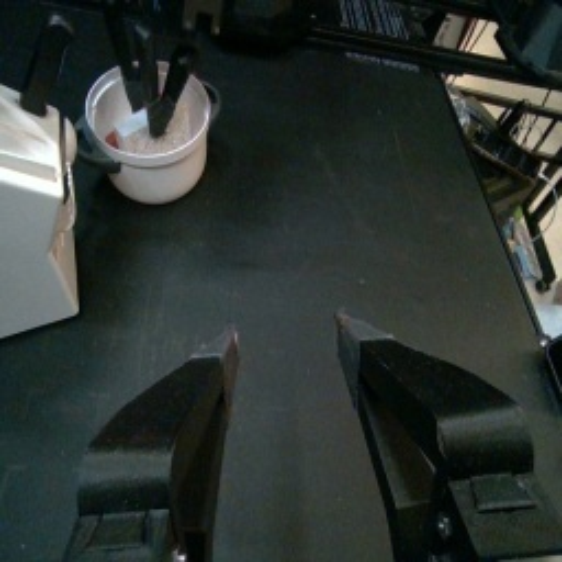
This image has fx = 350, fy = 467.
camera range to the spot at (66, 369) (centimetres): 26.7
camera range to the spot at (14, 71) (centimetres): 39.8
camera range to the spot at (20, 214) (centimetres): 21.2
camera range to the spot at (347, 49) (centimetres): 54.0
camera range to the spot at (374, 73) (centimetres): 52.4
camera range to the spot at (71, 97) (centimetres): 40.2
